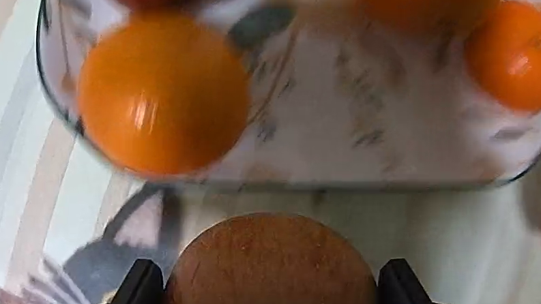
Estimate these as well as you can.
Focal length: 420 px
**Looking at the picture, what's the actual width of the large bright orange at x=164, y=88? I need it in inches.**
Best guess: 2.2 inches.

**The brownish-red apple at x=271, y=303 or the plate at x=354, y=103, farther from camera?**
I think the plate.

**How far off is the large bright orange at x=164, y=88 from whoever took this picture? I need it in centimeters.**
12.7 centimeters or so.

